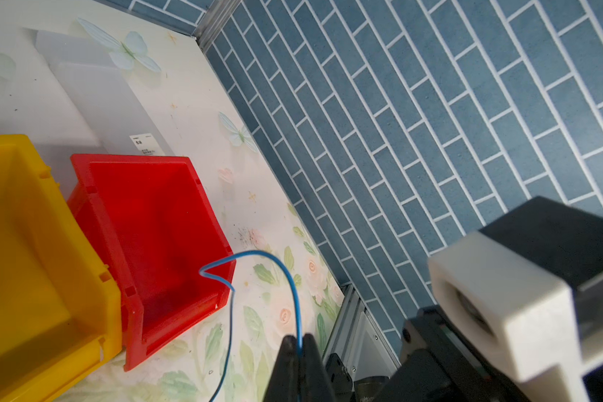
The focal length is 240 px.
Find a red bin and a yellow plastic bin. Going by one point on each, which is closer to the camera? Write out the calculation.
Red bin: at (138, 203), depth ~ 30.5 cm
Yellow plastic bin: at (39, 293), depth ~ 21.0 cm
Depths: 21.0 < 30.5
Answer: yellow plastic bin
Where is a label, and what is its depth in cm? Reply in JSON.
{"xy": [145, 142], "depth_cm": 33.5}
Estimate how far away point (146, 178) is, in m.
0.278
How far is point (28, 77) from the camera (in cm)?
28.0
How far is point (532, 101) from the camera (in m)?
0.410
